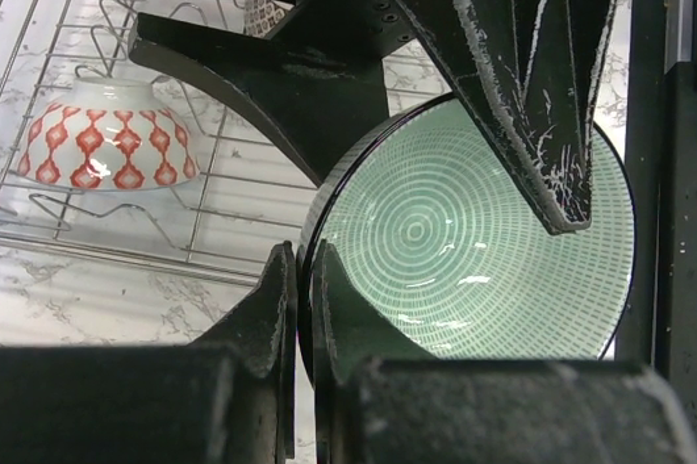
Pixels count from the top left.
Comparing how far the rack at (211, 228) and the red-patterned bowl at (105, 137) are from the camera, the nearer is the red-patterned bowl.
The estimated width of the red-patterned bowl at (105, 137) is 0.095 meters.
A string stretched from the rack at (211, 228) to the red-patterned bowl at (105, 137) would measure 0.128 meters.
